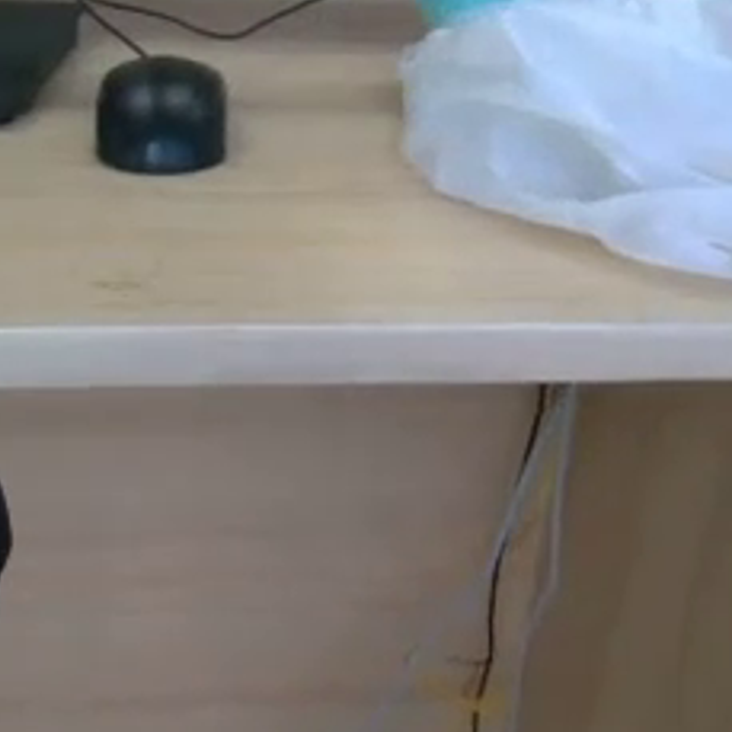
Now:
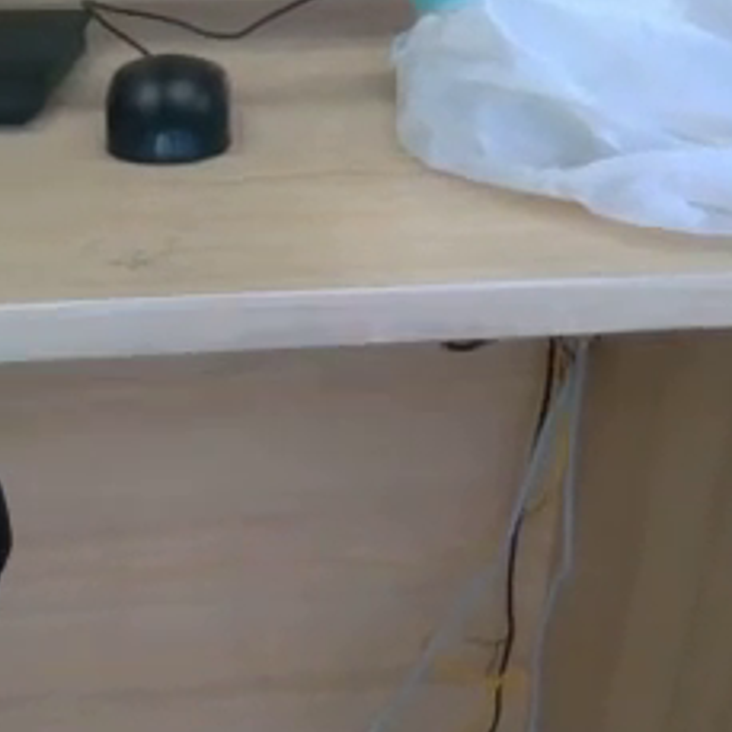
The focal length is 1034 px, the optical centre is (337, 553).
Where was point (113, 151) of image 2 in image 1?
[102, 158]
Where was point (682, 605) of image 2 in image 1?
[672, 642]
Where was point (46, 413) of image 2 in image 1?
[24, 415]
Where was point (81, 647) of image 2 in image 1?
[52, 653]
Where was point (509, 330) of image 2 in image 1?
[512, 375]
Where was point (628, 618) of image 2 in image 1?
[614, 649]
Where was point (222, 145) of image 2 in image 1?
[217, 156]
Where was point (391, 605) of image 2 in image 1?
[372, 622]
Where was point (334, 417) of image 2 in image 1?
[321, 430]
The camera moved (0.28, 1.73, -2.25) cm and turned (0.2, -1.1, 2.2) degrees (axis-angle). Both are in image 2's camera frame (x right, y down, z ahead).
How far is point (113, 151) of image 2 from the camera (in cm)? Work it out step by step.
Same point in image 1: (102, 158)
Lens distortion: small
Without the rotation = (102, 158) rotated by (-0.2, 1.1, -2.2) degrees = (108, 173)
Disparity in y = 173 - 151 = 22 px
Pixels from centre = 173 - 553 = -380 px
Depth = (focal length * move down - pixels from centre * move ahead) / disparity = (1034 * 1.73 - (-380) * (-2.25)) / 22 = (1788.82 - 855) / 22 = 933.82 / 22 = 42.4 cm
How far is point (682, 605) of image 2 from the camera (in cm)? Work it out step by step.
Same point in image 1: (672, 642)
Lens distortion: small
Without the rotation = (672, 642) rotated by (-0.2, 1.1, -2.2) degrees = (697, 633)
Disparity in y = 633 - 605 = 28 px
Pixels from centre = 633 - 553 = 80 px
Depth = (focal length * move down - pixels from centre * move ahead) / disparity = (1034 * 1.73 - 80 * (-2.25)) / 28 = (1788.82 - (-180)) / 28 = 1968.82 / 28 = 70.3 cm
